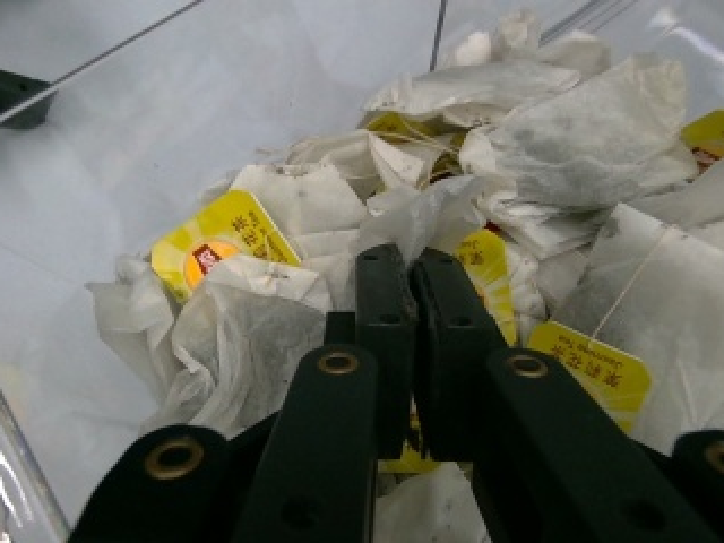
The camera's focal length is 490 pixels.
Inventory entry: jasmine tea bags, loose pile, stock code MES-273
Need depth of the yellow tag at (227, 238) from the camera. -> Around 121 mm.
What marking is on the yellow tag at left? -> Dark lettering and a red-and-orange logo
Give an estimate of the distance between the spot at (607, 424) and the yellow tag at (227, 238). -> The distance is about 92 mm.
Please tell me the depth of the spot at (607, 424) as seen from the camera. -> Approximately 59 mm.
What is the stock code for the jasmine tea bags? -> The stock code is MES-273.
What's the range from the camera to the spot at (345, 105)? -> Looks like 211 mm.
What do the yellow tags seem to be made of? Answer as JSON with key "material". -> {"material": "paper"}
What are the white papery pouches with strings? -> Tea bags
